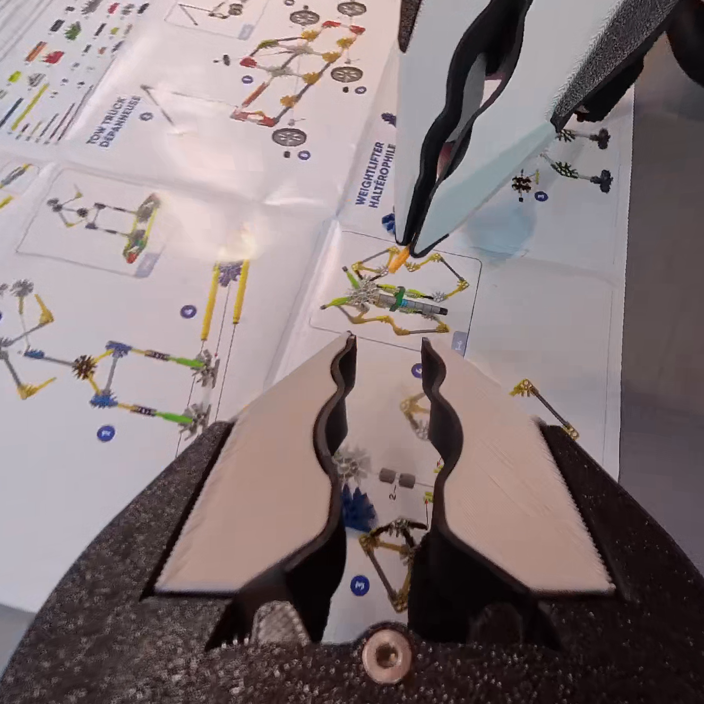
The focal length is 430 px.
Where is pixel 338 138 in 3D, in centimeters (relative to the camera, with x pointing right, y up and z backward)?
(-0.5, 11.4, -24.4)

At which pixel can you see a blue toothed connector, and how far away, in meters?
(358,507), 0.159 meters

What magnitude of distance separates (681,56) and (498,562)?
336mm

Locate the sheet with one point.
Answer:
(134, 482)

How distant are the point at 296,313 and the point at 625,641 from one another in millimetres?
169

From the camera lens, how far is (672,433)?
163 millimetres

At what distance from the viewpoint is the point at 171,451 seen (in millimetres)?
174

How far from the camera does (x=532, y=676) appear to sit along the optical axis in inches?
1.79

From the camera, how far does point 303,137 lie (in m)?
0.245

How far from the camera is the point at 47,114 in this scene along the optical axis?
260 mm

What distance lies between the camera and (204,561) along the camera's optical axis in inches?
2.65

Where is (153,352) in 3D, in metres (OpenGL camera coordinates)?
(-0.083, -0.002, -0.194)

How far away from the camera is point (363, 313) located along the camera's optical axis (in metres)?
0.197

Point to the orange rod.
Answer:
[401,257]

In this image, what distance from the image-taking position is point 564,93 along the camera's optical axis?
0.450 ft
